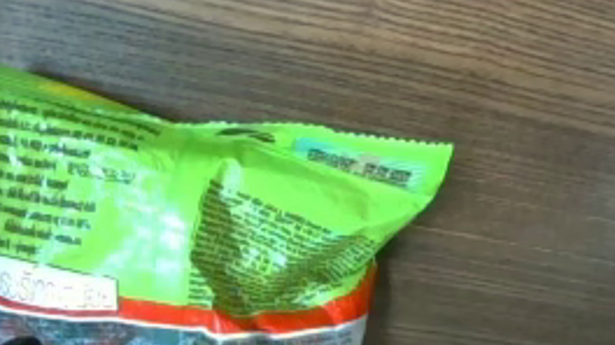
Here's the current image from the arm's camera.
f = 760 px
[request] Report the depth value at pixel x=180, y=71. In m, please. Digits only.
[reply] 0.260
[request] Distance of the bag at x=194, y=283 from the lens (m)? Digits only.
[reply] 0.225
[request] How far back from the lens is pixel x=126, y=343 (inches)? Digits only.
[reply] 9.3
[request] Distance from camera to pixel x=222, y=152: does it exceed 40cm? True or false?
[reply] false
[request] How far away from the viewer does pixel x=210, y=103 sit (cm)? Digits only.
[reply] 26.1
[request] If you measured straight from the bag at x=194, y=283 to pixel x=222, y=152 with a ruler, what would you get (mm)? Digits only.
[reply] 38
